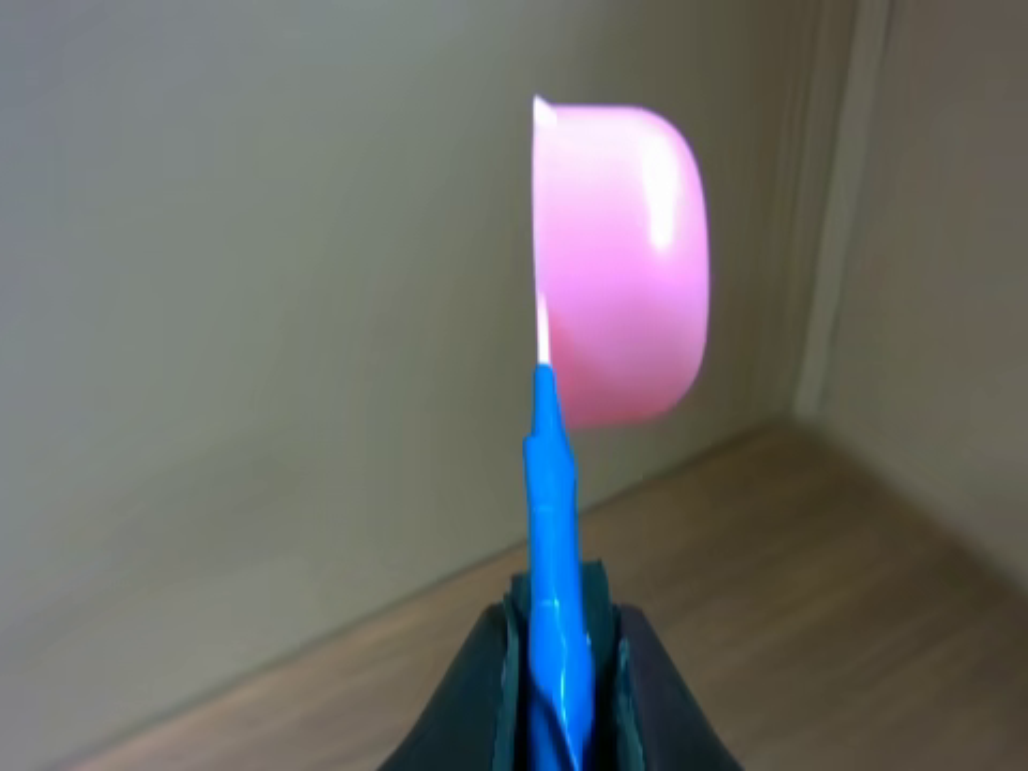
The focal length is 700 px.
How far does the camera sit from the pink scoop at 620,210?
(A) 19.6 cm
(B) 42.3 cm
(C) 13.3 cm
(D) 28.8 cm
(C) 13.3 cm
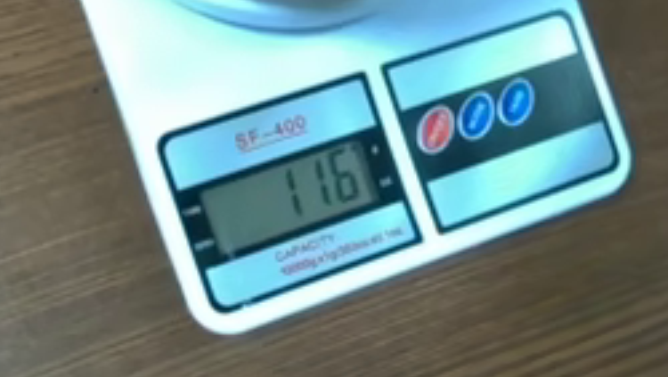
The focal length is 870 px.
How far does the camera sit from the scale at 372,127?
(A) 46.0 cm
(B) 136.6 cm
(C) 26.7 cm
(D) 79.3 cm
(C) 26.7 cm
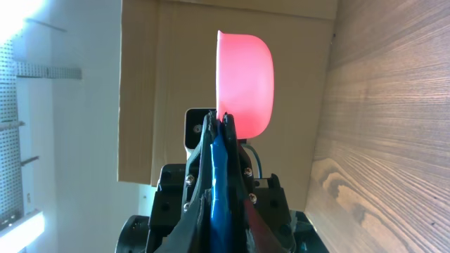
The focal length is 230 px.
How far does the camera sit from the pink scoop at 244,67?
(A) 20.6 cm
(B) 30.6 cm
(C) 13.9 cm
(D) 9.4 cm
(C) 13.9 cm
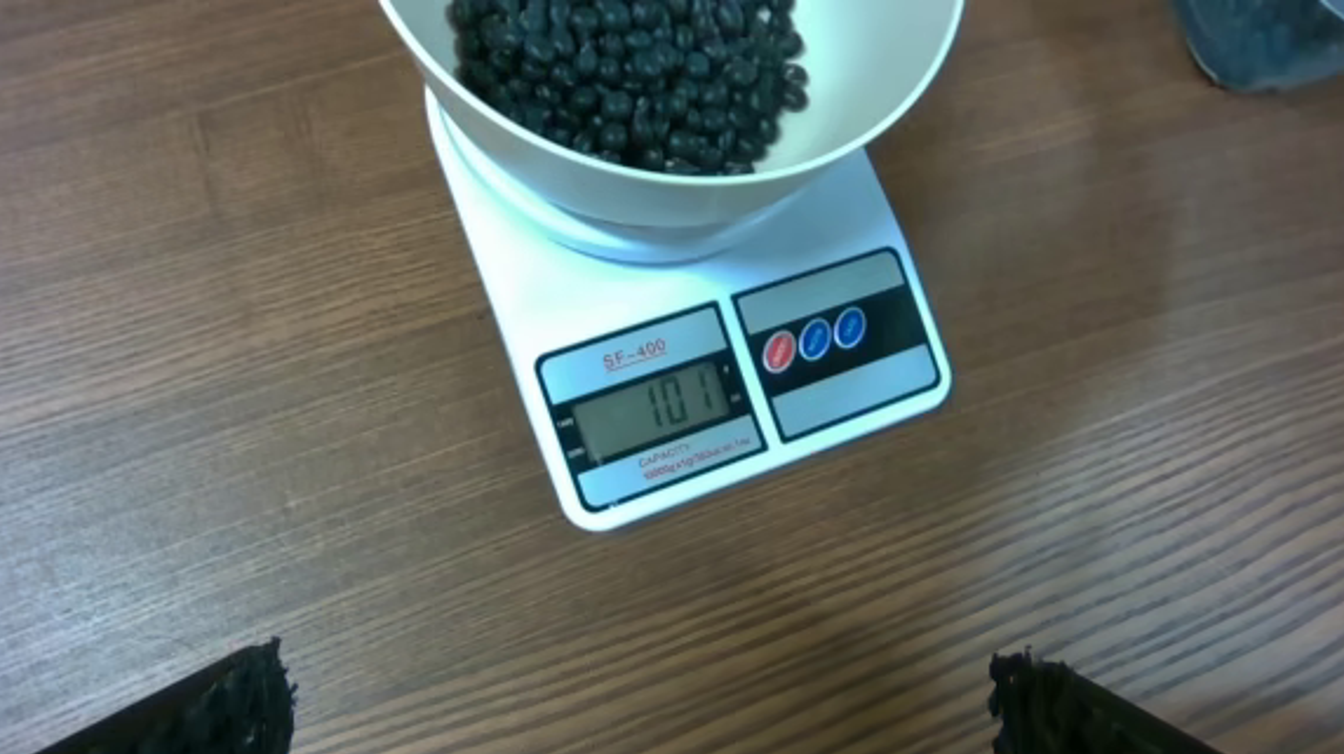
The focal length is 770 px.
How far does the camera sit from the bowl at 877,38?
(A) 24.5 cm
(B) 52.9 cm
(A) 24.5 cm
